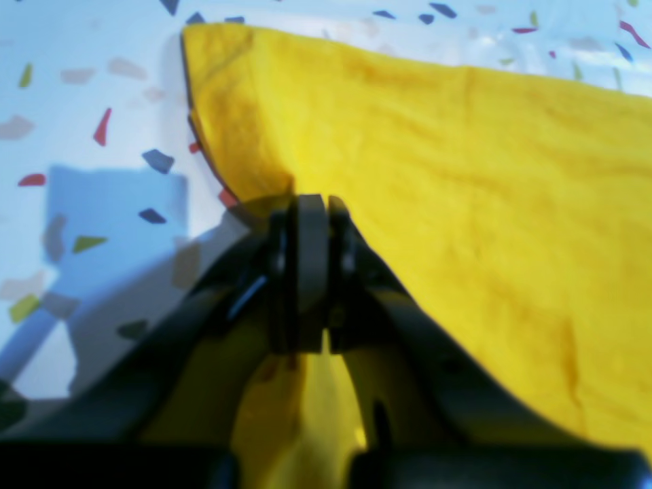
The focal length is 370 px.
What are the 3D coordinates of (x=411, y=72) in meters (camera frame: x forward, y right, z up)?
(0.154, 0.035, 0.071)

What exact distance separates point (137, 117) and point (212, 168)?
32 mm

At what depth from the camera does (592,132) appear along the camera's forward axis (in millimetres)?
167

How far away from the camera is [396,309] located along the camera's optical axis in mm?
78

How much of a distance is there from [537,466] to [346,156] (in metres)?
0.115

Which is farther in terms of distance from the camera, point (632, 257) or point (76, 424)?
point (632, 257)

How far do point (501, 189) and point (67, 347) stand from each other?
16.0 centimetres

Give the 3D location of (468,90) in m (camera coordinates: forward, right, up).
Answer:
(0.158, 0.059, 0.065)

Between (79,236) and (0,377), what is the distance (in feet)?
0.147

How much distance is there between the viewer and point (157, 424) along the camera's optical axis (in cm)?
5.1

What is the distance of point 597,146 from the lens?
0.165 metres

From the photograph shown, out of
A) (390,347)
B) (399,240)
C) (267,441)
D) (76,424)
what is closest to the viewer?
(76,424)

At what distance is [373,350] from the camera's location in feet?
0.269

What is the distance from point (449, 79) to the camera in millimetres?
158

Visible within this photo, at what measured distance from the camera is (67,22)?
127 millimetres

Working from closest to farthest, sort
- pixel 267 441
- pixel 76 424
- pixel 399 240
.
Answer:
pixel 76 424
pixel 267 441
pixel 399 240

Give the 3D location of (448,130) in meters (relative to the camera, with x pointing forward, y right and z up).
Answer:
(0.150, 0.049, 0.046)

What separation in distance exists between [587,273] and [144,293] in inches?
6.34

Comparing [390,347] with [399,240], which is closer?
[390,347]

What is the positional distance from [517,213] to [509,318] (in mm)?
41

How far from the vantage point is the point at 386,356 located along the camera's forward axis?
2.95 inches

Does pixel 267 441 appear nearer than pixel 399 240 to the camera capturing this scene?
Yes

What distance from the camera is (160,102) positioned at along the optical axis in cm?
12.8
